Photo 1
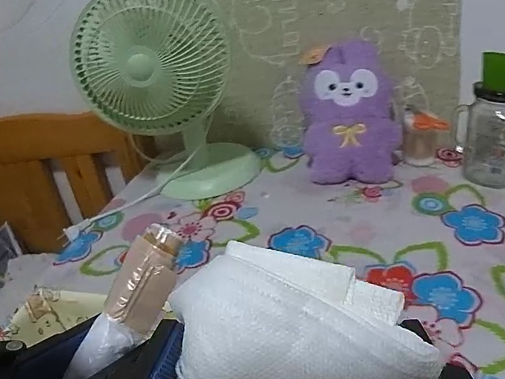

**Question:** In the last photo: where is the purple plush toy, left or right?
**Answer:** right

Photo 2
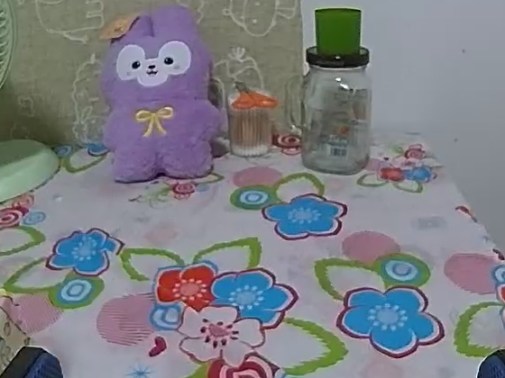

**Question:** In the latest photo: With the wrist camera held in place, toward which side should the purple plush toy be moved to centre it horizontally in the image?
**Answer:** right

